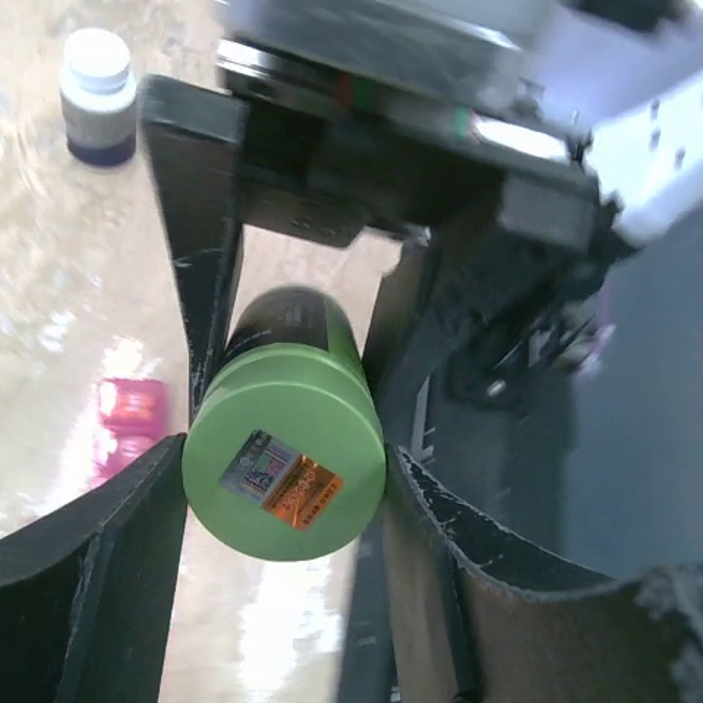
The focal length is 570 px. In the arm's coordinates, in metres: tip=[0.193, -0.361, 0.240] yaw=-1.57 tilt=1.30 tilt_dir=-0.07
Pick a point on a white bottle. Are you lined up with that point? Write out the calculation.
White bottle: pixel (95, 79)
Spot straight below the gripper: (283, 450)
Offset right in the picture ≈ -0.098 m
Offset up in the picture ≈ 0.273 m
Picture right, in the arm's axes = (cos(yaw), sin(yaw)) = (cos(-1.57), sin(-1.57)) = (0.001, -1.000)
Picture up, in the arm's axes = (-sin(yaw), cos(yaw)) = (1.000, 0.001)
Move = offset right × picture right + offset up × picture up = -0.098 × (0.001, -1.000) + 0.273 × (1.000, 0.001) = (0.273, 0.098) m
New position = tip + move = (0.193, -0.361) + (0.273, 0.098) = (0.466, -0.263) m
Distance to move = √(0.273² + 0.098²) = 0.290 m
Lined up (within 0.02 m)? 0.290 ≥ 0.02, so no
